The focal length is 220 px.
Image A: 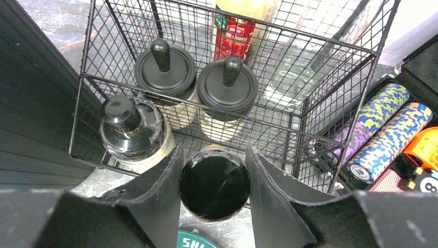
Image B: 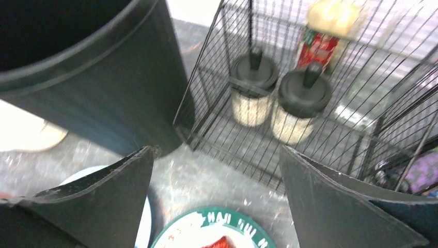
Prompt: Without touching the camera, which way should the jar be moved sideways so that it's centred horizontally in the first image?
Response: right

